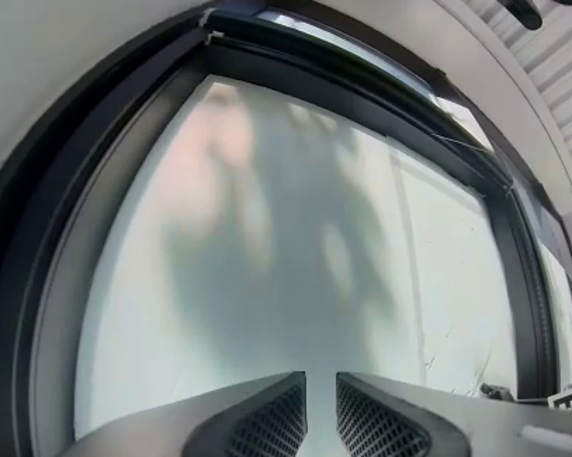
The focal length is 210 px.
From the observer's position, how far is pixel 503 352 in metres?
0.28

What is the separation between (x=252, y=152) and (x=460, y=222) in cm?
47.4

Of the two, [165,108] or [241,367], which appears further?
[165,108]

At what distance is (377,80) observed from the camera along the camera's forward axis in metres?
0.35

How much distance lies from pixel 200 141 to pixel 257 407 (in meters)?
0.32

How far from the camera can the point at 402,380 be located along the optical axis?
204mm

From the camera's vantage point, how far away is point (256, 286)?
0.22m

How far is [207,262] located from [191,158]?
0.14 metres

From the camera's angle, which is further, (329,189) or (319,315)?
(329,189)

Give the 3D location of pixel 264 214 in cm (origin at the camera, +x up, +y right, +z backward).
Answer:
(1.7, -2.6, -26.3)

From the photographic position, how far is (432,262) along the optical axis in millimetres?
315

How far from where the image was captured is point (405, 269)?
28.9cm

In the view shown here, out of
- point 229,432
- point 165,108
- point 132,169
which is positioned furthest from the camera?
point 165,108

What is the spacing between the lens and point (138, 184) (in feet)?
0.78

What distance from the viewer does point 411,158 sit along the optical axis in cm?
44.4

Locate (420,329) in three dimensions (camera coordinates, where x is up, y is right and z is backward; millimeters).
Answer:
(-144, 196, -247)

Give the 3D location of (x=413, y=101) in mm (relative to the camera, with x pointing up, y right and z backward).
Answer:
(271, 247, -367)

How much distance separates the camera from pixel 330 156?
351mm

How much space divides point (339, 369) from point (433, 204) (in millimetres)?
389

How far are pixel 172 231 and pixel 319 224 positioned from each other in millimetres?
177

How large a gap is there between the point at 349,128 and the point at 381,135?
0.300ft

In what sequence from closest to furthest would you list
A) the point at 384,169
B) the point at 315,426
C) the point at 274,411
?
the point at 274,411 < the point at 315,426 < the point at 384,169

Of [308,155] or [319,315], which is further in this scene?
[308,155]
